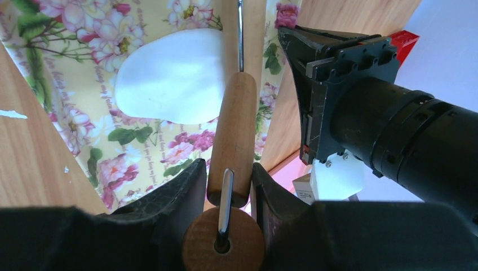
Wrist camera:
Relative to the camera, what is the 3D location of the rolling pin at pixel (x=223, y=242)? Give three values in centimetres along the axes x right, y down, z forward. (-0.5, 3.9, 8.8)
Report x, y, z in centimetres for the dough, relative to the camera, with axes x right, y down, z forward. (-5.5, -4.0, 20.1)
